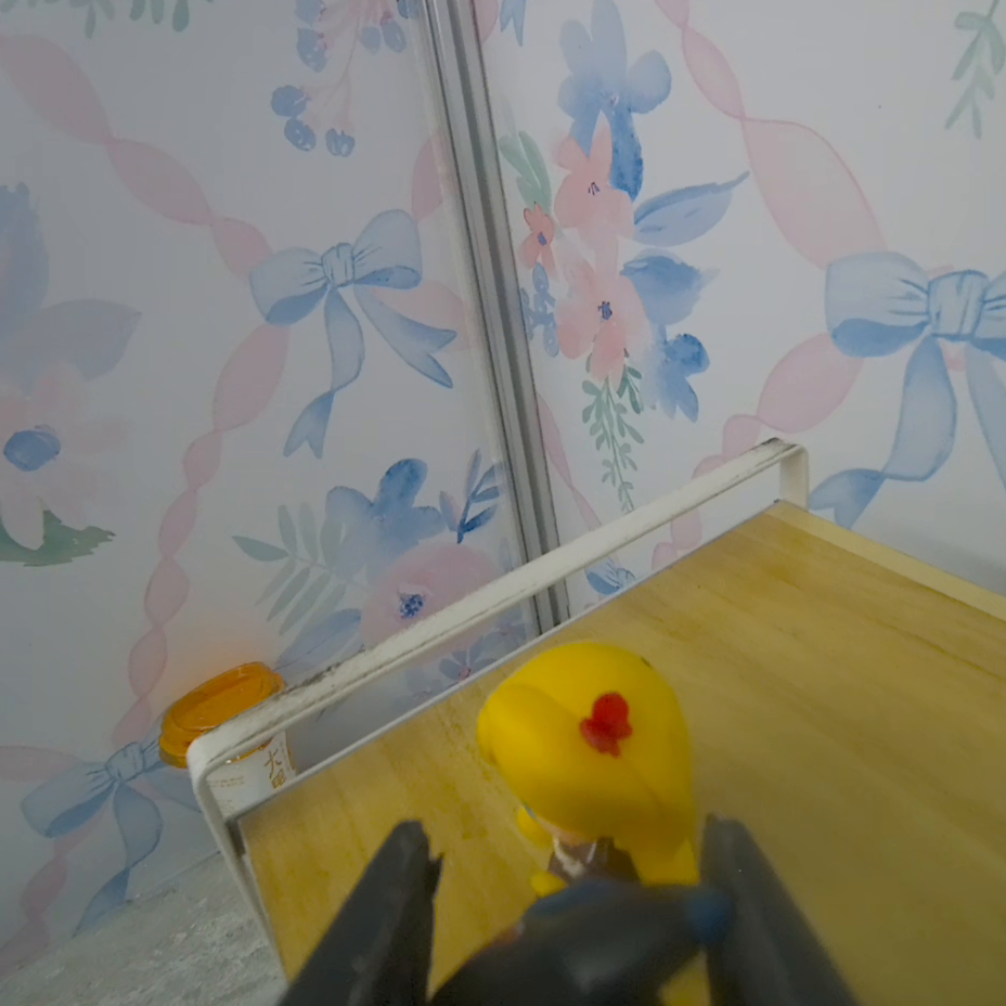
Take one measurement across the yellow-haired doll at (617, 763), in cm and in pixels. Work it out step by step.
Physical size ≈ 3.2 cm
Edges: (501, 773), (690, 758)
Size in the image = √((690 - 501)² + (773 - 758)²) = 190 px
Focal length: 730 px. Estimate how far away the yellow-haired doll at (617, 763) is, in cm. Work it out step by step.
Depth = focal length × physical size / size in the image = 730 × 3.2 / 190 = 12.3 cm
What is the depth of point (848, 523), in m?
0.424
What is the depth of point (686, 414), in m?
0.512
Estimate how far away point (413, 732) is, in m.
0.195
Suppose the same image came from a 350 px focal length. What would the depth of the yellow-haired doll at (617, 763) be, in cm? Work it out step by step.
Depth = focal length × physical size / size in the image = 350 × 3.2 / 190 = 5.9 cm
